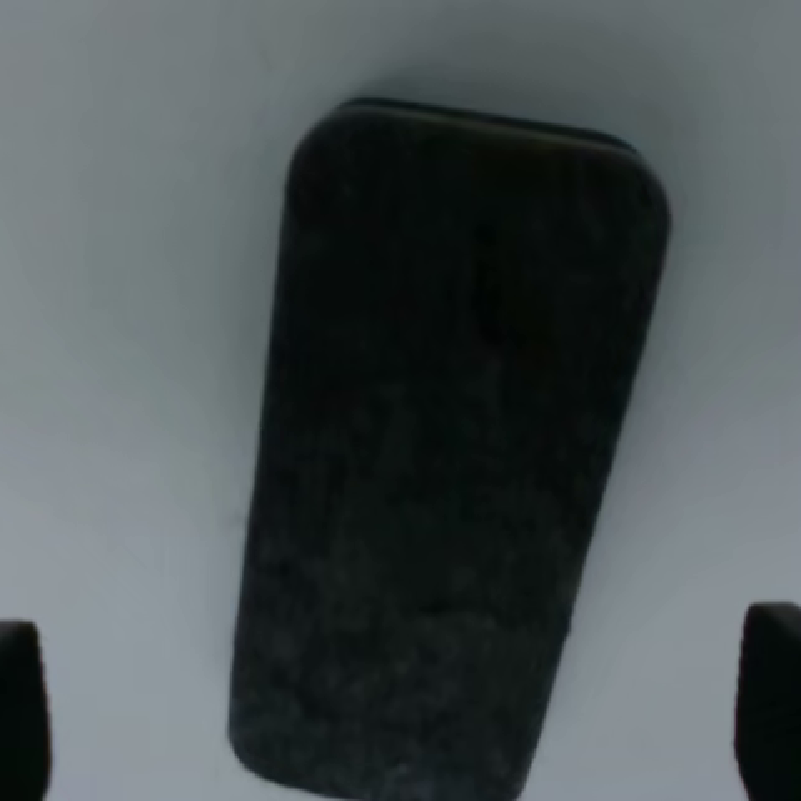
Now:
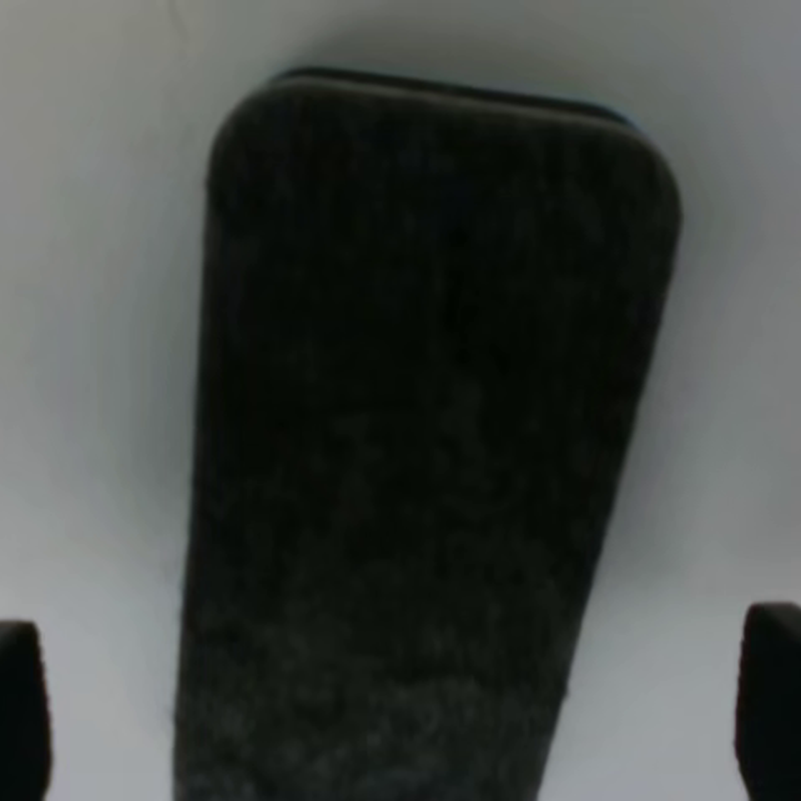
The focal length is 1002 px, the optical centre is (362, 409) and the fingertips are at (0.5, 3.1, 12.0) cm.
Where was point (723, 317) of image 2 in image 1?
[713, 305]
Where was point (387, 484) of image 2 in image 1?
[422, 439]
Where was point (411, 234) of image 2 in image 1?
[447, 232]
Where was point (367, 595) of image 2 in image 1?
[402, 535]
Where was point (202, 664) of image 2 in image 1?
[260, 593]
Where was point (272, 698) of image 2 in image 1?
[318, 626]
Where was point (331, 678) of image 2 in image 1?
[368, 609]
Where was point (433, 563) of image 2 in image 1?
[457, 509]
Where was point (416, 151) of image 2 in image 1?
[454, 165]
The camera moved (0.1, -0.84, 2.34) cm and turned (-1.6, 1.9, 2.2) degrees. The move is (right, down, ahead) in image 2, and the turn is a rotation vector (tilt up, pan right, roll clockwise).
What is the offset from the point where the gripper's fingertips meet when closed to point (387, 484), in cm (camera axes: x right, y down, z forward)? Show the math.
In image 1: (422, 439)
Lens distortion: small
With the camera's turn undone = (422, 439) rotated by (1.6, -1.9, -2.2) degrees = (389, 409)
Shift in y = 409 - 484 = -75 px
Pixels from centre = 409 - 409 = 0 px
Depth = (focal length * move down - pixels from centre * move ahead) / shift = (1002 * (-0.84) - 0 * 2.34) / (-75) = (-841.68 - 0) / (-75) = -841.68 / (-75) = 11.2 cm
Right of the camera = (x - centre x) * depth / focal length = (387 - 362) * 11.2 / 1002 = 0.3 cm
Down from the camera = (y - centre y) * depth / focal length = (484 - 409) * 11.2 / 1002 = 0.8 cm
Offset = (right, down, depth) - fingertips = (0.3, 0.8, 11.2) - (0.5, 3.1, 12.0) = (-0.2, -2.3, -0.8) cm
Between the fingers? no
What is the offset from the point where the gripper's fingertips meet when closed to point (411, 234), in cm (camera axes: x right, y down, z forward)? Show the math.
In image 1: (447, 232)
Lens distortion: small
With the camera's turn undone = (447, 232) rotated by (1.6, -1.9, -2.2) degrees = (407, 201)
Shift in y = 201 - 234 = -33 px
Pixels from centre = 201 - 409 = -208 px
Depth = (focal length * move down - pixels from centre * move ahead) / shift = (1002 * (-0.84) - (-208) * 2.34) / (-33) = (-841.68 - (-486.72)) / (-33) = -354.96 / (-33) = 10.8 cm
Right of the camera = (x - centre x) * depth / focal length = (411 - 362) * 10.8 / 1002 = 0.5 cm
Down from the camera = (y - centre y) * depth / focal length = (234 - 409) * 10.8 / 1002 = -1.9 cm
Offset = (right, down, depth) - fingertips = (0.5, -1.9, 10.8) - (0.5, 3.1, 12.0) = (0.0, -5.0, -1.2) cm
Between the fingers? no
